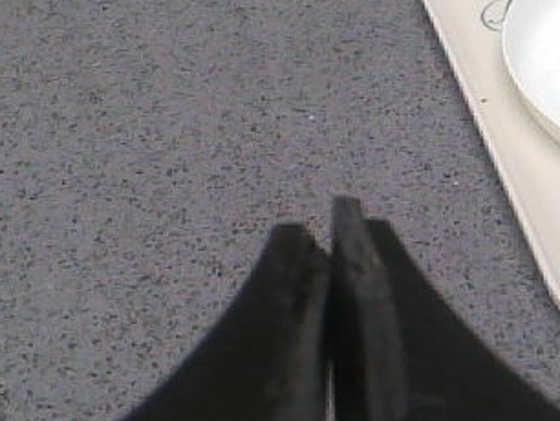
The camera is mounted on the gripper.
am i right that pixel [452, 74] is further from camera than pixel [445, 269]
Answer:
Yes.
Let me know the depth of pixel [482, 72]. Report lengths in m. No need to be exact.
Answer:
Approximately 0.42 metres.
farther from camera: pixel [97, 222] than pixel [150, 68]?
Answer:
No.
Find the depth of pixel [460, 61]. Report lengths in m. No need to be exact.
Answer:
Approximately 0.43 metres.
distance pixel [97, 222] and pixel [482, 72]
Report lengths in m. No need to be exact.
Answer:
Approximately 0.19 metres.
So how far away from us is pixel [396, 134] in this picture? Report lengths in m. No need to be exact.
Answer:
Approximately 0.40 metres.
